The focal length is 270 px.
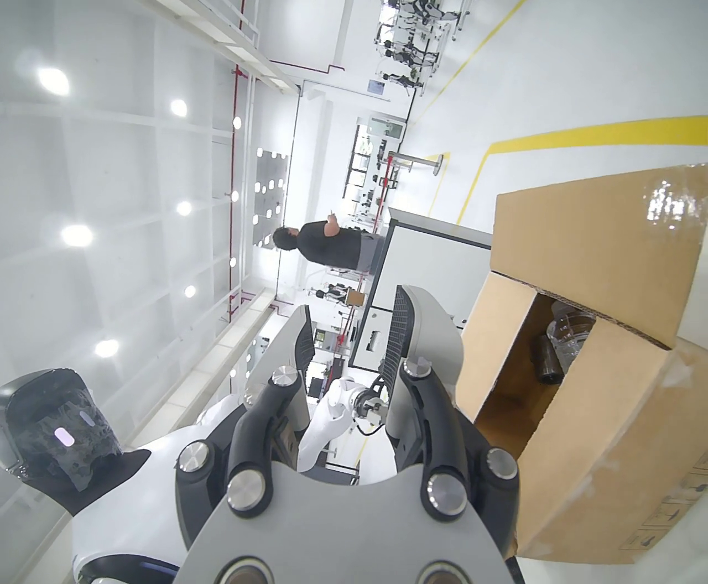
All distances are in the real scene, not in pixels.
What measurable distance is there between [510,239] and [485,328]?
0.477 ft

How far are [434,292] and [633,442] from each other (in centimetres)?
87.7

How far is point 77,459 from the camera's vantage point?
0.414m

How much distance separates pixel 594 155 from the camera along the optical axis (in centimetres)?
116.5

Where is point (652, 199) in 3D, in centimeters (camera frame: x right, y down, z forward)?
(20.7, -6.5, 17.4)

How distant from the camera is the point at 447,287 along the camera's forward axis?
105.7 centimetres

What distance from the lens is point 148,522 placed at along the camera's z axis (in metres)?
0.383

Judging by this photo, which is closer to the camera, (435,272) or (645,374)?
(645,374)

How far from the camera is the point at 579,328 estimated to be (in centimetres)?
37.3

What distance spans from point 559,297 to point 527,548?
0.254 meters

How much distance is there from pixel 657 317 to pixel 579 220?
0.356ft

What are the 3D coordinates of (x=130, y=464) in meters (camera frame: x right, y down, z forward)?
(-0.415, 0.316, 0.473)

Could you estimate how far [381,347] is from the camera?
3.790ft

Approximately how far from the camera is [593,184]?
0.228m

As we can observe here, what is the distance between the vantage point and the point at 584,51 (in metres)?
1.354

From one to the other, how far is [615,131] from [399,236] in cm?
109.6

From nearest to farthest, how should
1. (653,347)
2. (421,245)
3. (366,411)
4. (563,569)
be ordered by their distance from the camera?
(653,347)
(563,569)
(366,411)
(421,245)

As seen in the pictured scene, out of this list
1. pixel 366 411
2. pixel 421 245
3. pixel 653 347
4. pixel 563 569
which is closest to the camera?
pixel 653 347

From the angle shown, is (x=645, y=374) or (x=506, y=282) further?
(x=506, y=282)

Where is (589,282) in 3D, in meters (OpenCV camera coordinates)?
(0.212, -0.009, 0.239)

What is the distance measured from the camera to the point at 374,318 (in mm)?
1108

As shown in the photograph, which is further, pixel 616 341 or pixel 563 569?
pixel 563 569

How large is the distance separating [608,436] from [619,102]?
1.630 metres
